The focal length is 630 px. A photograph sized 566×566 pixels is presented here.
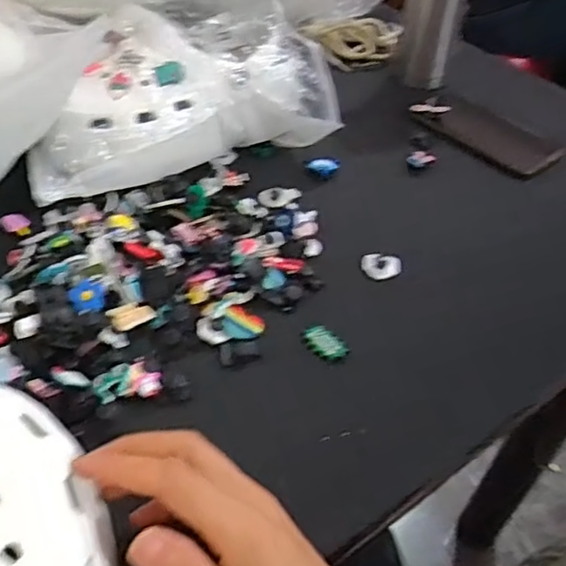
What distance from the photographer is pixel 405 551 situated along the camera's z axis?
1191 millimetres

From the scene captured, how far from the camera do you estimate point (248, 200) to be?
1.762ft

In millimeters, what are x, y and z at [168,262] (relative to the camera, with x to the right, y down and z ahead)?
(-90, -17, 483)

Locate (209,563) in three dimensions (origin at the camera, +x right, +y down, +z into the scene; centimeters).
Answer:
(-3.2, 12.0, 28.2)

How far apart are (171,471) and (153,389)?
0.389 ft

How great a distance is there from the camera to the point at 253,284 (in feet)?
1.554

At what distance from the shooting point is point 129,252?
0.480 m

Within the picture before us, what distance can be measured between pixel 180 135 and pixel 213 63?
0.231 ft

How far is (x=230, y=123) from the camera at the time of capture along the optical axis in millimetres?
560

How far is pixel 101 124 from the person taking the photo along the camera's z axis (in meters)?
0.502

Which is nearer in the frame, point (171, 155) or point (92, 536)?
point (92, 536)

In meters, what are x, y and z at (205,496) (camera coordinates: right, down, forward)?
(-0.036, 0.095, 0.291)

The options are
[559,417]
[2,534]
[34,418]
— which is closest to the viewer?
[2,534]

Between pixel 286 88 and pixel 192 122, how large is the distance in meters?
0.093

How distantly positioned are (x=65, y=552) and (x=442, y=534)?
1030mm

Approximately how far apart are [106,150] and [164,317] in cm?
15.9

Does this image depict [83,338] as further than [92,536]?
Yes

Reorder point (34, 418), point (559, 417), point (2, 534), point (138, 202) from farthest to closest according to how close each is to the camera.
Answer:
point (559, 417) → point (138, 202) → point (34, 418) → point (2, 534)

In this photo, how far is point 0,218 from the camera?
1.661 ft

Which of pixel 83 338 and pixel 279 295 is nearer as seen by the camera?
pixel 83 338

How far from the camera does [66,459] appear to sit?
294 mm

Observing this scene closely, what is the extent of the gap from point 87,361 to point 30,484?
0.463 feet

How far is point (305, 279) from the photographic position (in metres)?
0.481
